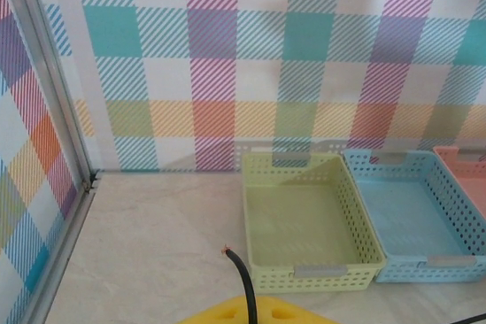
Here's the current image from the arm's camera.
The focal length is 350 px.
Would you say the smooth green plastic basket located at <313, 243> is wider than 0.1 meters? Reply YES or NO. YES
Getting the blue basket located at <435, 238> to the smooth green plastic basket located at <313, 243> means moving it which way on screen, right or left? Left
